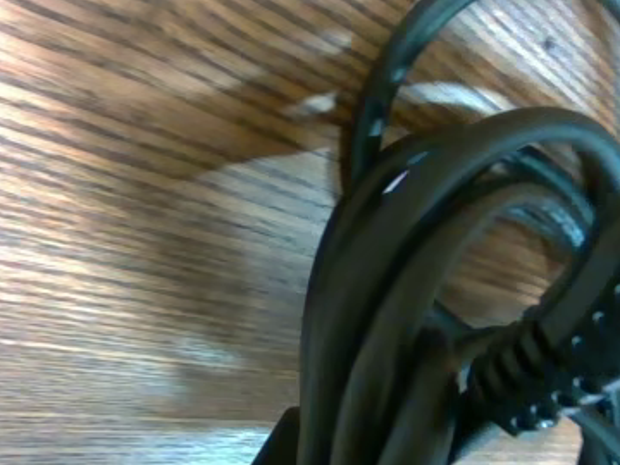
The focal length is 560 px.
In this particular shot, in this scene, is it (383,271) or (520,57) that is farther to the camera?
(520,57)

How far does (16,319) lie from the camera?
0.297 feet

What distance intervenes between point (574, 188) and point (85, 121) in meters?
0.09

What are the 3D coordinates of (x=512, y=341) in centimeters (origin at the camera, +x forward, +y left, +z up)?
(6.6, -2.5, -1.3)

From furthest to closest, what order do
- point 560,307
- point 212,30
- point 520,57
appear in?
point 520,57
point 212,30
point 560,307

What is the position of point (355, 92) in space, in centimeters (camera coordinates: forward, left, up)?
(9.5, -0.8, 2.4)

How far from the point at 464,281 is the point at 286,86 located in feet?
0.22

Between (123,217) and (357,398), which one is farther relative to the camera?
(123,217)

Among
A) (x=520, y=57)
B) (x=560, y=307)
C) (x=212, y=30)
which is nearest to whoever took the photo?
(x=560, y=307)

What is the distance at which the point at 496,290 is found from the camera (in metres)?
0.14

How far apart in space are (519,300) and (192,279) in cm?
8.8

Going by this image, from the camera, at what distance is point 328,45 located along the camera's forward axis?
0.292 ft

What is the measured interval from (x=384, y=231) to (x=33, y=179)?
5.0cm

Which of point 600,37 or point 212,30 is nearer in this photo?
point 212,30

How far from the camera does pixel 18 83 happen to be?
75 mm

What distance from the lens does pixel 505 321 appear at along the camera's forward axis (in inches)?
5.75

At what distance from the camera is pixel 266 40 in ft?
0.28

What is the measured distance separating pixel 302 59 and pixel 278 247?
1.34 inches

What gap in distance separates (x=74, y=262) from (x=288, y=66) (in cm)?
4.5

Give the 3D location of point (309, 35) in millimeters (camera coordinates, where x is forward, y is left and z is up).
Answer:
(87, 0, 30)

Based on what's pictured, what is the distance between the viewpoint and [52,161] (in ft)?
0.27

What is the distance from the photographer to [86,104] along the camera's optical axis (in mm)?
79

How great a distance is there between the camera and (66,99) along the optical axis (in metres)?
0.08
